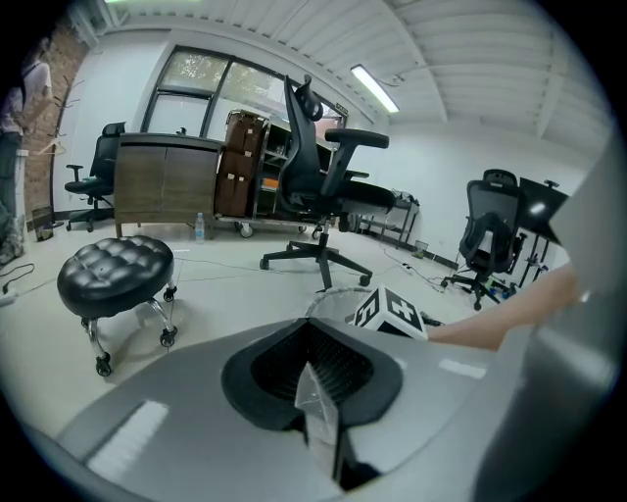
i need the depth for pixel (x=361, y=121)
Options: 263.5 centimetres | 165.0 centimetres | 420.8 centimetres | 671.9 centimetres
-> 263.5 centimetres
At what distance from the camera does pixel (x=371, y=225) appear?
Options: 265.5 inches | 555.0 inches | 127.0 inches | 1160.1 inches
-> 127.0 inches
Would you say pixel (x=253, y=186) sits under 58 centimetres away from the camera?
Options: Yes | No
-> No
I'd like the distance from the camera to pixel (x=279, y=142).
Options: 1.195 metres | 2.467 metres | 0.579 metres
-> 1.195 metres
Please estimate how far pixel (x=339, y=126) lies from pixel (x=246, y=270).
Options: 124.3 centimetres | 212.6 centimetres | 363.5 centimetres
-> 363.5 centimetres
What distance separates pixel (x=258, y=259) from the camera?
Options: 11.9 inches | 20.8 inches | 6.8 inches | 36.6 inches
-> 36.6 inches
